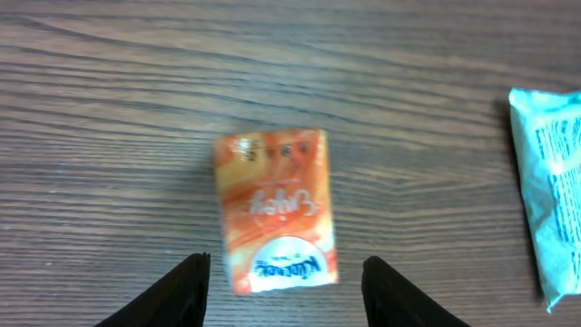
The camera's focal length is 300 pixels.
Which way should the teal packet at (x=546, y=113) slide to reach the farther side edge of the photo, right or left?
left
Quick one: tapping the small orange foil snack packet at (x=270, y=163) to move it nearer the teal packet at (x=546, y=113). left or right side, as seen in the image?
left
